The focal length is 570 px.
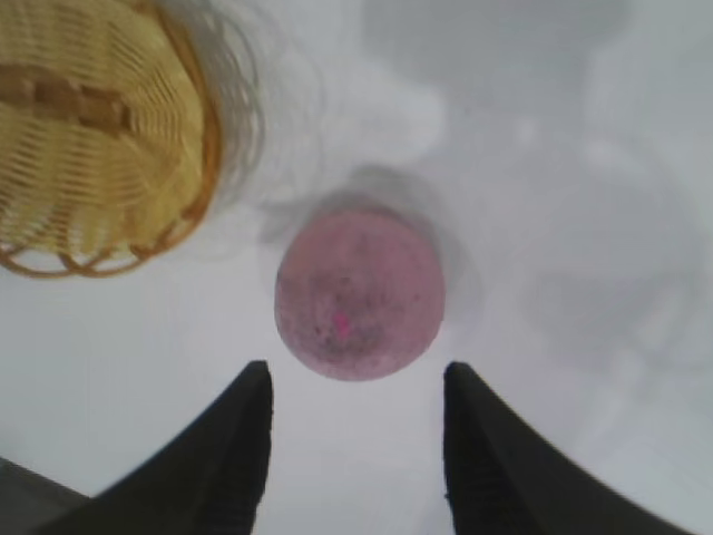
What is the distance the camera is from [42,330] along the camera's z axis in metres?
0.282

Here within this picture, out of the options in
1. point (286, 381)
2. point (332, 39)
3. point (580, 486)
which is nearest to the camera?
point (580, 486)

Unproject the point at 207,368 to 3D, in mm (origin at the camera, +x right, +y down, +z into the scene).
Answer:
(-72, 53, 270)

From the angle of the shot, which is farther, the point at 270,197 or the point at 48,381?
the point at 48,381

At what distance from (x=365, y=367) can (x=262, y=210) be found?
8.7 cm

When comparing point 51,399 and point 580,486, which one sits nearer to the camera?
point 580,486

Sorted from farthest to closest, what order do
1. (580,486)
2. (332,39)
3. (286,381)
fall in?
1. (286,381)
2. (332,39)
3. (580,486)

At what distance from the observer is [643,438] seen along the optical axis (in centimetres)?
23.8

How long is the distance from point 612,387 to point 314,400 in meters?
0.128

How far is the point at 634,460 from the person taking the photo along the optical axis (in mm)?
242

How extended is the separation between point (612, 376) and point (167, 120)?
20.5 cm

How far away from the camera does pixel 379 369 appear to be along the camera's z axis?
0.197m

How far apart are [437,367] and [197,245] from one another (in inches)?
4.65

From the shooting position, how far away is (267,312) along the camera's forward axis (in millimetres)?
256

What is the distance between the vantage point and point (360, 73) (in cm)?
22.2

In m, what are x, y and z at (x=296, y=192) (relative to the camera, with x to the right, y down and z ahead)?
(-0.026, -0.027, 0.239)

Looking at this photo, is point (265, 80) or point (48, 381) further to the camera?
point (48, 381)

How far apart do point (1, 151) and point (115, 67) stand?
0.065m

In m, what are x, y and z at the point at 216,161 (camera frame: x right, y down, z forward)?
(-0.052, -0.034, 0.208)

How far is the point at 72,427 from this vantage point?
29.6 cm

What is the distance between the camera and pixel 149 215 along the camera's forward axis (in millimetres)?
230

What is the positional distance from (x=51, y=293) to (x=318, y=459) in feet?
0.491

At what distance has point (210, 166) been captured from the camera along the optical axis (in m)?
0.211
